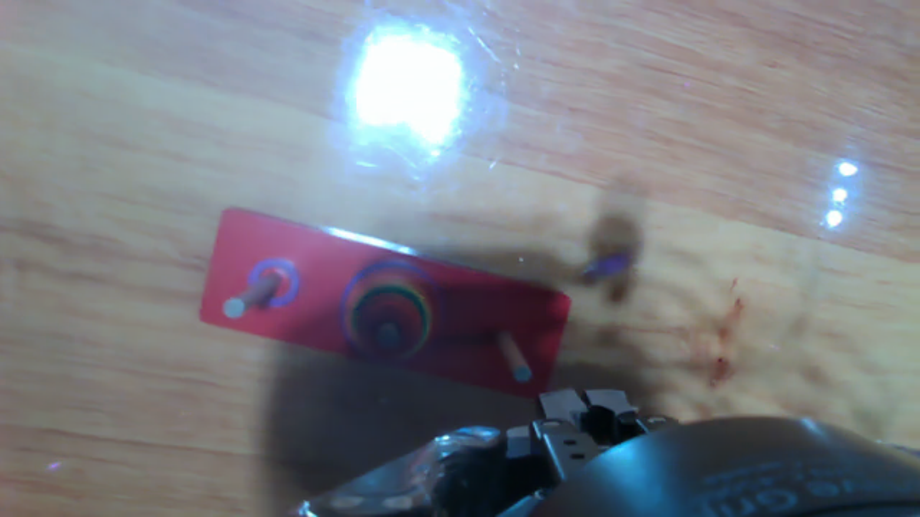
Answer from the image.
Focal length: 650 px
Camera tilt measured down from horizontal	81°
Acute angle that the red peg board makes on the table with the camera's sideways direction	15°
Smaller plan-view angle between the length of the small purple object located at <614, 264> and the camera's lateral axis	14°
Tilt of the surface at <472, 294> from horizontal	1°
